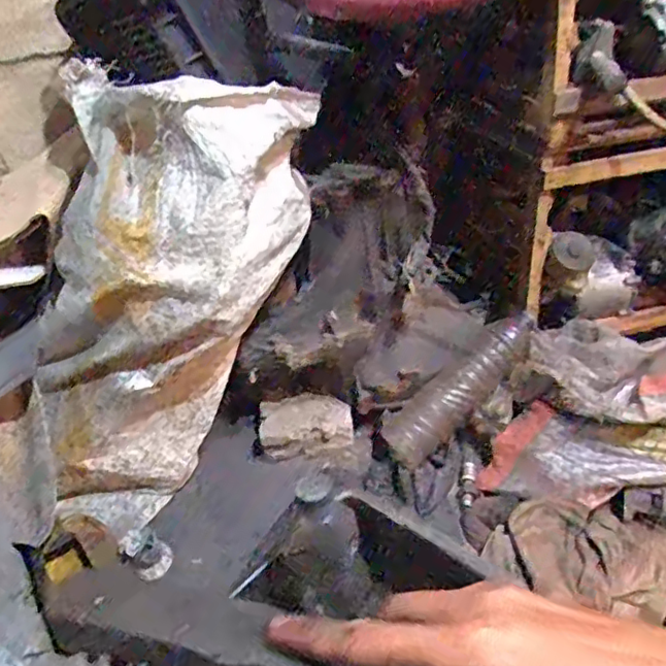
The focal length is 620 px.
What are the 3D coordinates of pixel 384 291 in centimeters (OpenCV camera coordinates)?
(8.3, -6.8, 101.8)

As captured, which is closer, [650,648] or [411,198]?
[650,648]

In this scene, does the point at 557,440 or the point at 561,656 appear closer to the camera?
the point at 561,656

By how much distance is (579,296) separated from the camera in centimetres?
108.8

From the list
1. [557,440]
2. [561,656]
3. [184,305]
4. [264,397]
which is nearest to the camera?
[561,656]

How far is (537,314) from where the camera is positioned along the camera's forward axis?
1126 mm

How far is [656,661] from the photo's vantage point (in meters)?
0.206

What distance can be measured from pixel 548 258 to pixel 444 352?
233 millimetres

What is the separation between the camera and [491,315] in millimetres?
1077

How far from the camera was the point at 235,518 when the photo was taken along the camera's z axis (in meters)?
1.062

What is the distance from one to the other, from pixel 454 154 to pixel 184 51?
1.389 feet

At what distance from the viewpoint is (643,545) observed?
0.906 meters

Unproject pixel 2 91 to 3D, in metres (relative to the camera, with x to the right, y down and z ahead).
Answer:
(-0.529, -0.387, 0.997)

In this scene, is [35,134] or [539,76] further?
[35,134]

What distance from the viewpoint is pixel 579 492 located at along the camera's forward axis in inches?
36.41

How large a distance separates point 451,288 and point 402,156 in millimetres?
301

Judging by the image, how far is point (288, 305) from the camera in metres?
1.004

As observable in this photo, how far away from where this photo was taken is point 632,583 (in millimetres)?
835

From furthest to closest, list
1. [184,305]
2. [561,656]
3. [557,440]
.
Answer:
[557,440], [184,305], [561,656]

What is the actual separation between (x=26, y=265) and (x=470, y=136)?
0.655 meters

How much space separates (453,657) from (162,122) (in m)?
0.617

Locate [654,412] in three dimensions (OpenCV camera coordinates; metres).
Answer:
(0.454, 0.113, 0.881)

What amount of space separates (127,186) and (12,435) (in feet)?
1.370
